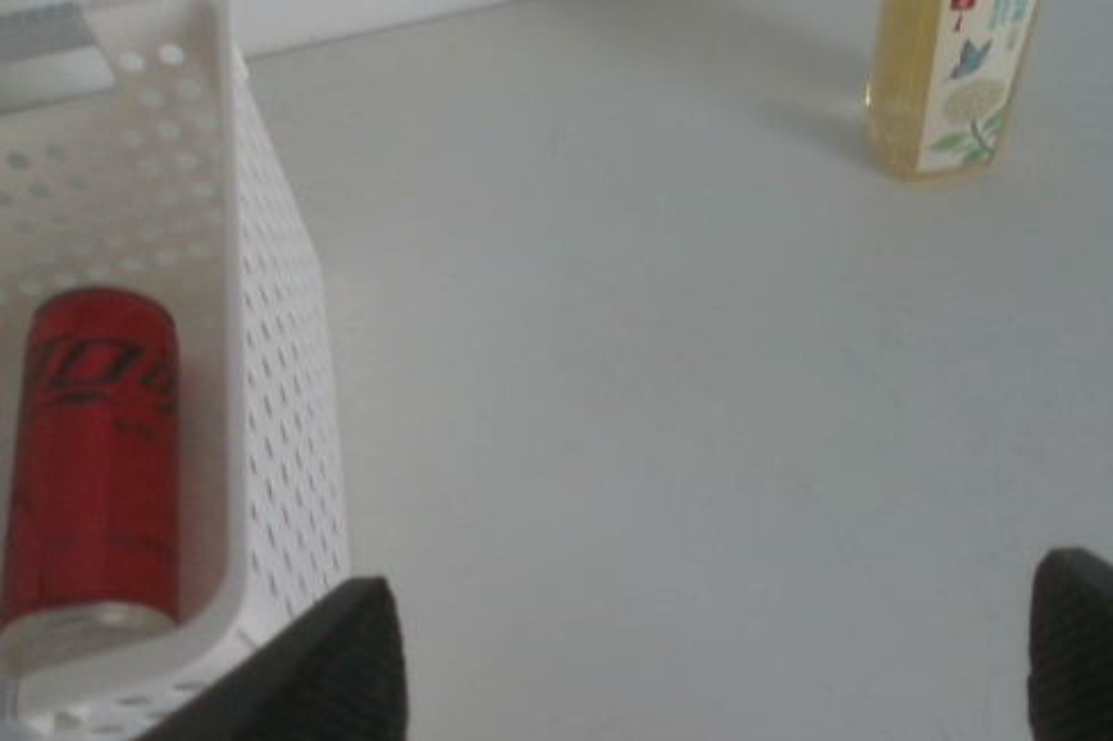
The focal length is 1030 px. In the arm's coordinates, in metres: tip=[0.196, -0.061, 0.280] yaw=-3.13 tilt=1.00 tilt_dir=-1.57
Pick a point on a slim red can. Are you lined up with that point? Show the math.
Slim red can: at (90, 459)
Spot straight below the gripper: below the picture
Error right in the picture ≈ -0.209 m
Error up in the picture ≈ 0.147 m
Picture right, in the arm's axes = (cos(yaw), sin(yaw)) = (cos(-3.13), sin(-3.13)) = (-1.000, -0.012)
Picture up, in the arm's axes = (-sin(yaw), cos(yaw)) = (0.012, -1.000)
Move = error right * picture right + error up * picture up = -0.209 * (-1.000, -0.012) + 0.147 * (0.012, -1.000) = (0.211, -0.144) m
Target = tip + move = (0.196, -0.061) + (0.211, -0.144) = (0.407, -0.205) m
Distance to move = sqrt(0.211^2 + (-0.144)^2) = 0.255 m
Lined up (within 0.02 m)? 0.255 >= 0.02, so no
